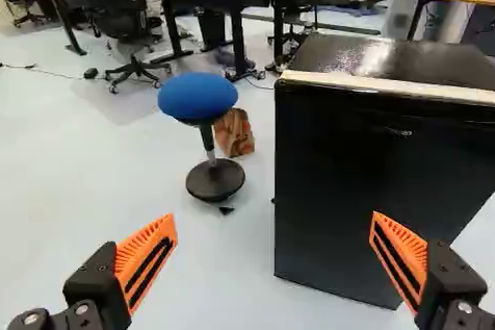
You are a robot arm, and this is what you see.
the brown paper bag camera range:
143.1cm.
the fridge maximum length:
92.8cm.
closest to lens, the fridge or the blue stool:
The fridge.
